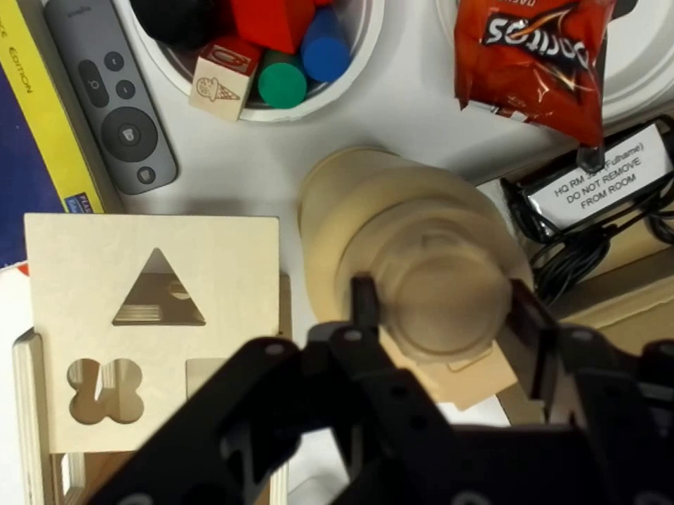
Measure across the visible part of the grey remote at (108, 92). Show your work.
True size ≈ 4.6 cm
Endpoints: (81, 103), (142, 79)
Size in pixels = √((142 - 81)² + (103 - 79)²) = 66 px
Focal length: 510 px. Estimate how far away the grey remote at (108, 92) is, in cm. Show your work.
Distance from the camera = focal length × true size / size in pixels = 510 × 4.6 / 66 = 35.5 cm
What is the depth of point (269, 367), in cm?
11.1
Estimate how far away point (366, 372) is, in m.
0.104
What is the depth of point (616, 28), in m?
0.399
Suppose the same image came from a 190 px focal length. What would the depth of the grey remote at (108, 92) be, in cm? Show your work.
Distance from the camera = focal length × true size / size in pixels = 190 × 4.6 / 66 = 13.2 cm
